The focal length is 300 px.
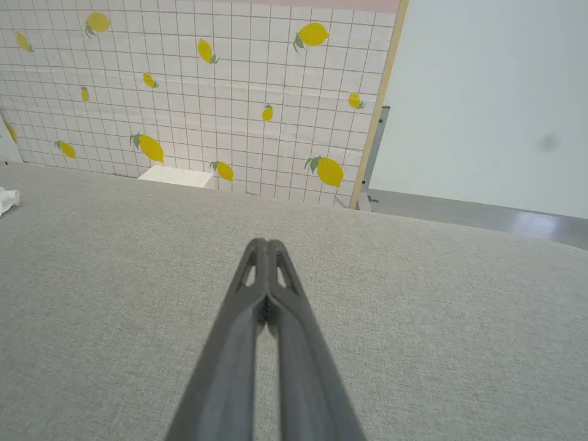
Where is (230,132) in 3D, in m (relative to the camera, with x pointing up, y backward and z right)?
(0.271, -0.914, -0.196)

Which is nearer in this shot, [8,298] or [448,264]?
[8,298]

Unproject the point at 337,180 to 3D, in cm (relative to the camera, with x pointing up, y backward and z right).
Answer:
(12.3, -97.0, 13.3)

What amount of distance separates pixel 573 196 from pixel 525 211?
14.5cm

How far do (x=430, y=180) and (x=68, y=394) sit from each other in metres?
1.173

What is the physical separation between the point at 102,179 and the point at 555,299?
0.610 metres

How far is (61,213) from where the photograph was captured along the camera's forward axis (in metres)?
0.347

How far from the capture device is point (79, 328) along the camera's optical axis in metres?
0.223

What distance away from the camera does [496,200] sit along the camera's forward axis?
115.6 centimetres

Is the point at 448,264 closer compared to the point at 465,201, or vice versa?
the point at 448,264

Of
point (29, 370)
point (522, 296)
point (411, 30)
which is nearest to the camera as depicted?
point (29, 370)

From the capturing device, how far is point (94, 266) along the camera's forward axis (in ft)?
0.911

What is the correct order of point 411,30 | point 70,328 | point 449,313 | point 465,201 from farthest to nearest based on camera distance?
point 465,201
point 411,30
point 449,313
point 70,328

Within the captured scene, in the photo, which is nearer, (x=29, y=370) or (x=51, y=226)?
(x=29, y=370)

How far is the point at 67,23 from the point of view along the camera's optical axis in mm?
774

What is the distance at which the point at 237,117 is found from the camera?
0.887 meters

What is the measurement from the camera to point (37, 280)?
0.830 feet

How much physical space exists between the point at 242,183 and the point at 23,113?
830mm

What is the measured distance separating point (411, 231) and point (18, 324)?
0.440m

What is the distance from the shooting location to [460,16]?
0.863m

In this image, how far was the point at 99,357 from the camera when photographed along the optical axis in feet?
0.679

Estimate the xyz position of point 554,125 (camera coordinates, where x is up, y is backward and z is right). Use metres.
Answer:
(0.292, -0.998, 0.794)

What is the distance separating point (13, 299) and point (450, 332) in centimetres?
38.7
